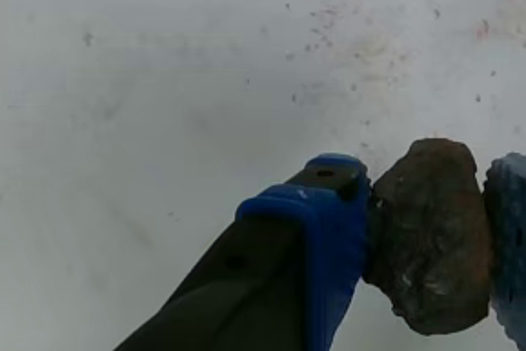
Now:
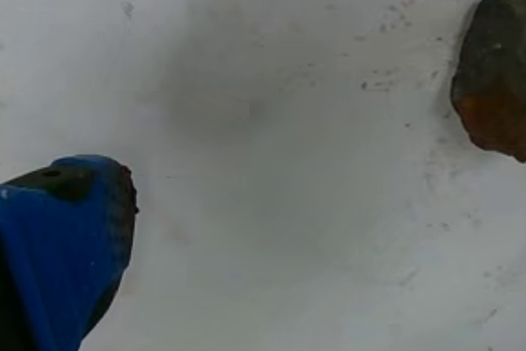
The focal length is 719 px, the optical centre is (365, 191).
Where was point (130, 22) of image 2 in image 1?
[88, 48]
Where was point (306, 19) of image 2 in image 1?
[242, 42]
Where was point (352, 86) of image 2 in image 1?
[284, 99]
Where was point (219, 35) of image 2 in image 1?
[167, 57]
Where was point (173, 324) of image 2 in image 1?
[133, 319]
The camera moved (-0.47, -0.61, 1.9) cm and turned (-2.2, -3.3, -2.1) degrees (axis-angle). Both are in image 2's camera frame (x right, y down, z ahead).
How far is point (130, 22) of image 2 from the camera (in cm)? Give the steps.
Match in image 1: (88, 48)
Lens distortion: small
Without the rotation = (88, 48) rotated by (2.2, 3.3, 2.1) degrees = (138, 13)
Disparity in y = 13 - 22 = -9 px, too small to triangulate
Estimated depth ~ 11.5 cm
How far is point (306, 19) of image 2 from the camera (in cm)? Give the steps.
Match in image 1: (242, 42)
Lens distortion: small
Without the rotation = (242, 42) rotated by (2.2, 3.3, 2.1) degrees = (289, 11)
Disparity in x = 289 - 306 = -17 px
Pixels from centre = 289 - 365 = -76 px
Depth = (focal length * move right - pixels from centre * move ahead) / disparity = (719 * (-0.47) - (-76) * 1.9) / (-17) = (-337.93 - (-144.4)) / (-17) = -193.53 / (-17) = 11.4 cm
